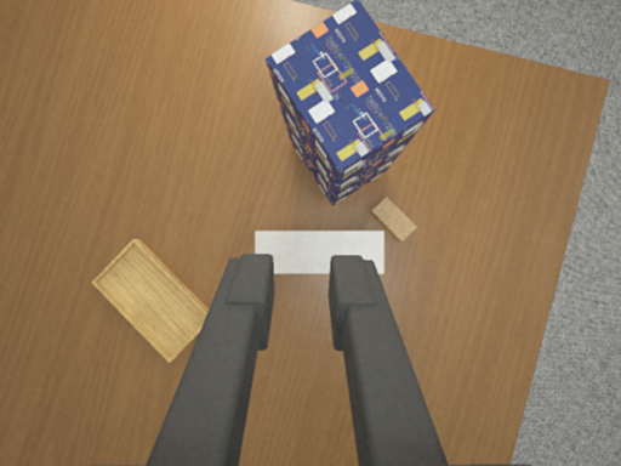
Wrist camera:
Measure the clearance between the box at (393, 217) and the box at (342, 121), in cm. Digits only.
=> 3.5
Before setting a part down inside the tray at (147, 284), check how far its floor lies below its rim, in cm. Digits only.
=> 1.1
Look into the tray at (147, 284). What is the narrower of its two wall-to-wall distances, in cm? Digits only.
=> 9.0
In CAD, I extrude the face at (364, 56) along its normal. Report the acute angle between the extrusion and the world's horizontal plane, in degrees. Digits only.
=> 90
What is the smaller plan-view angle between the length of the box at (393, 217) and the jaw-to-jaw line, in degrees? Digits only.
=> 45
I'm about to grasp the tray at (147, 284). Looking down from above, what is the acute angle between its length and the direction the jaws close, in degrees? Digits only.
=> 43
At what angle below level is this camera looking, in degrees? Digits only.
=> 86
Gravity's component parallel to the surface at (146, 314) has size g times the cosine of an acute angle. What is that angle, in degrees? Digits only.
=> 90
